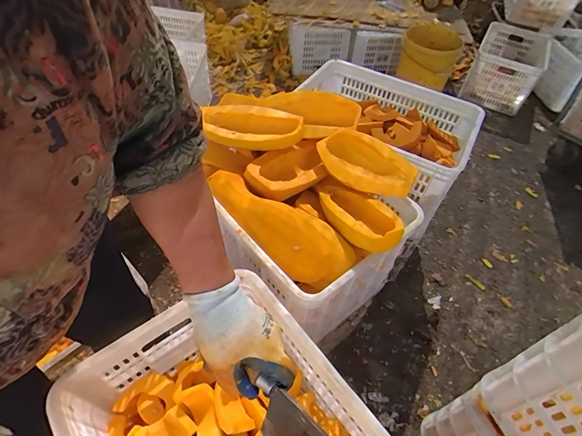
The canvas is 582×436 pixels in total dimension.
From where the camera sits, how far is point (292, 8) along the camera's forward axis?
1919mm

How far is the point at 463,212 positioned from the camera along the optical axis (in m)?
1.488

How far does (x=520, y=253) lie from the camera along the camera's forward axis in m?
1.360

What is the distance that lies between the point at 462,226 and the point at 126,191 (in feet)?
4.642

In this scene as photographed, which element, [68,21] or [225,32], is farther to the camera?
[225,32]

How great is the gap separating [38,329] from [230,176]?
1.831 ft

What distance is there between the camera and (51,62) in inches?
7.37

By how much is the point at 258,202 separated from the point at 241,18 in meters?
2.062

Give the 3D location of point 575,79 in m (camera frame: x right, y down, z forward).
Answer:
(1.242, -0.606, 1.513)

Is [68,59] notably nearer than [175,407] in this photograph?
Yes

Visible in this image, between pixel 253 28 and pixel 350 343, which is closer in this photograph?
pixel 350 343

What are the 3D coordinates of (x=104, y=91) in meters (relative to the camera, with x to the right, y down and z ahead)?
(-0.120, -0.082, 0.223)

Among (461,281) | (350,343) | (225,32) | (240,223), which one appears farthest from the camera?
(225,32)

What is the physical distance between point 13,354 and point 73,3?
0.786ft

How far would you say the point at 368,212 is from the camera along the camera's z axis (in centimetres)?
72.7

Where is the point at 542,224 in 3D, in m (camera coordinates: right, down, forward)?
(1.050, 0.029, 1.450)

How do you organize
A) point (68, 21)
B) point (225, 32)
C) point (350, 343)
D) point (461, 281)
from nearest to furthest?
point (68, 21)
point (350, 343)
point (461, 281)
point (225, 32)

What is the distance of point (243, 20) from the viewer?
228.7 cm

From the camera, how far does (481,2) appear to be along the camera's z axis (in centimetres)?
209.9

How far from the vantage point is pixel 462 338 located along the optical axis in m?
1.154

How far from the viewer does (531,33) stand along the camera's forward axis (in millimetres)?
1792

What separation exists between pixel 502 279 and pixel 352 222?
946 mm

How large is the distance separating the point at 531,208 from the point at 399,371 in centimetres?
94.9
